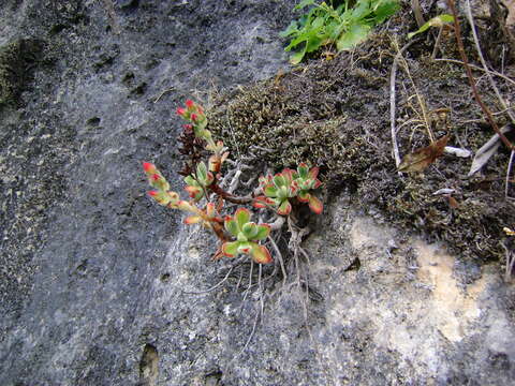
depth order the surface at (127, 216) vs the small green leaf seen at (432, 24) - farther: The surface at (127, 216).
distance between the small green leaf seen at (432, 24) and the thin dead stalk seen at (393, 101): 3 in.
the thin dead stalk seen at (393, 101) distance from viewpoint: 21 in.
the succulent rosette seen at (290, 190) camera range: 20 in.
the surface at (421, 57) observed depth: 23 in.
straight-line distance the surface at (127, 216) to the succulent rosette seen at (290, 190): 9 in.
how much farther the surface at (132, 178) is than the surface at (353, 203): 6 in.
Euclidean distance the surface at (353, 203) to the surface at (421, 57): 7 in.
